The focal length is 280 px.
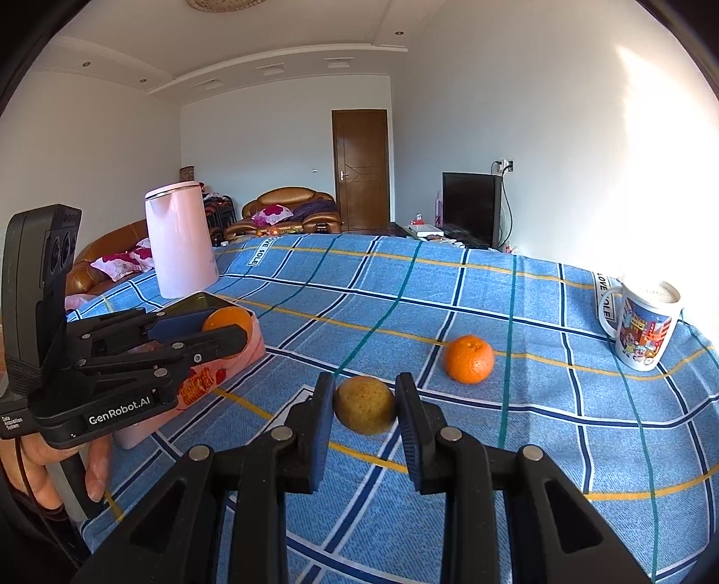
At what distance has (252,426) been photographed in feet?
0.648

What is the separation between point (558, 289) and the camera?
319 mm

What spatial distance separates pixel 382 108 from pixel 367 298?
14.900 ft

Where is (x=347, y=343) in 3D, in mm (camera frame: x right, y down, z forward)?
(-17, 37, 303)

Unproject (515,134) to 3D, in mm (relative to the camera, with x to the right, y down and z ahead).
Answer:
(897, -1034, 1200)

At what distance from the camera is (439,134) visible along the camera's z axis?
2.208m

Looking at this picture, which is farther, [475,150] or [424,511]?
[475,150]

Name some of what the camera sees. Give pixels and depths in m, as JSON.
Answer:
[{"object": "brownish fruit", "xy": [365, 404], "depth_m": 0.104}]

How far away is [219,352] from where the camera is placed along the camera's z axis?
0.495 feet

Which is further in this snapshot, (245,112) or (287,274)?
(245,112)

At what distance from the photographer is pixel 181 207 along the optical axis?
0.400 m

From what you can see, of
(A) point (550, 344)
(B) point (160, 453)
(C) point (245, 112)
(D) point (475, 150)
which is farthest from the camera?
(C) point (245, 112)

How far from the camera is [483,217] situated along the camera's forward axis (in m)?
1.504

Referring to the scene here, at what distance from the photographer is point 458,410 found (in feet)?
0.677

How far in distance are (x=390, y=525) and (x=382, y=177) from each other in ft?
15.208

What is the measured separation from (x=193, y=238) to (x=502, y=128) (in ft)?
5.871

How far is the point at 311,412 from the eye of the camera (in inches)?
3.44

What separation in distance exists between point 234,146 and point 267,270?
4287 mm
